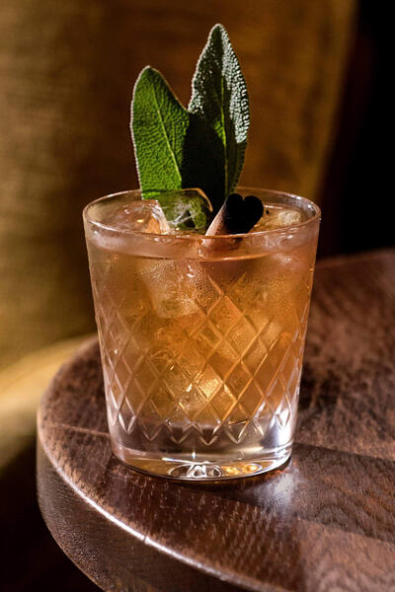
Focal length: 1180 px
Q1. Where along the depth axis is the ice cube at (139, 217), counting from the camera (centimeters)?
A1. 45.7

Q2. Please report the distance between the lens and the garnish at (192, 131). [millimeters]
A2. 457

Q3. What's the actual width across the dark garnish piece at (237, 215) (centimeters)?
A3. 1.4

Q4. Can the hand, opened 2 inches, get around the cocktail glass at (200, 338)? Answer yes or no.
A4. No

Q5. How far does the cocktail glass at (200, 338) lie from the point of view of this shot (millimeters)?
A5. 440

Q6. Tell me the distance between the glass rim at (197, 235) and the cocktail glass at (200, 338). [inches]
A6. 1.5

